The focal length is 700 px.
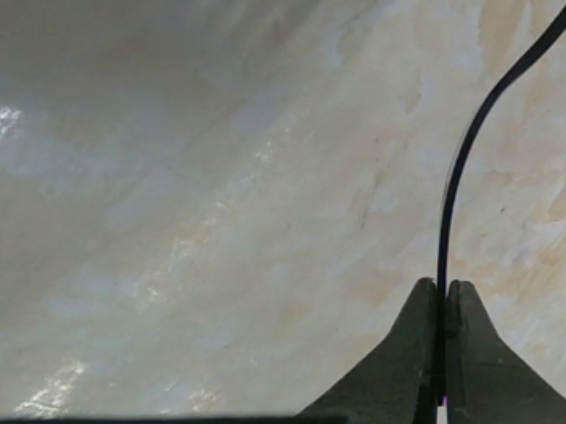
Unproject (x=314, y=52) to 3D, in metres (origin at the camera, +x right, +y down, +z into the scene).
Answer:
(0.007, -0.034, 0.152)

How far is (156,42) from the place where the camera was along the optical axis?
0.436ft

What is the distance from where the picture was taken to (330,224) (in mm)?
193

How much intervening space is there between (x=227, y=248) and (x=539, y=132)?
0.112 metres

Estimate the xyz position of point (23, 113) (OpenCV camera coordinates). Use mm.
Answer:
(-42, -17, 129)

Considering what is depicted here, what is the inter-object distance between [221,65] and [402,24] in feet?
0.147

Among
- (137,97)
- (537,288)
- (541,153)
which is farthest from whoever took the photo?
(537,288)

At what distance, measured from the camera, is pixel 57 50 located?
0.125 metres

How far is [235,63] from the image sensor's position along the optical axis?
0.470ft

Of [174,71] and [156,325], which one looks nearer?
[174,71]

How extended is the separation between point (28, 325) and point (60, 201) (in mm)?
32

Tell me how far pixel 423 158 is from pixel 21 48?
109mm

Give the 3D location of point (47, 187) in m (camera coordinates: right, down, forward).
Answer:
(-0.042, -0.005, 0.141)

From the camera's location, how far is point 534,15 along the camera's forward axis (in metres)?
0.180

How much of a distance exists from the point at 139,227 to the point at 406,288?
0.355 ft

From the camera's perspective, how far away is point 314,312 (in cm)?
21.5

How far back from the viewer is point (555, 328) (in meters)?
0.348

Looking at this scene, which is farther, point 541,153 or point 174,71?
point 541,153

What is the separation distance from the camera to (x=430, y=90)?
0.178 metres

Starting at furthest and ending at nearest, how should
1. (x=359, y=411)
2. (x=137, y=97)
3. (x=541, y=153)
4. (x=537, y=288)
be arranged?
(x=537, y=288)
(x=541, y=153)
(x=137, y=97)
(x=359, y=411)

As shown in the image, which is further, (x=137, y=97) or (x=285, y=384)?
(x=285, y=384)

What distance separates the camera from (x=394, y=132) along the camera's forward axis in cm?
18.1
